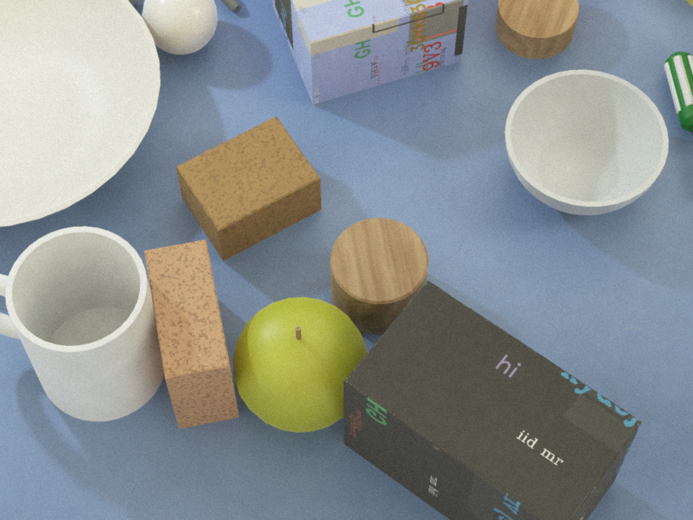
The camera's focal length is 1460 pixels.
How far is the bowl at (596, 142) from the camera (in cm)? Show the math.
Real size ≈ 8.6 cm
Endpoints: (506, 142), (668, 142)
Apparent size = 668 − 506 = 162 px
Distance from the camera = focal length × real size ÷ apparent size = 1460 × 8.6 ÷ 162 = 77.5 cm
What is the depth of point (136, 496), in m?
0.72
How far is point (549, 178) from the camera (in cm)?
80.1
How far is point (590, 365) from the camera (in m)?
0.75
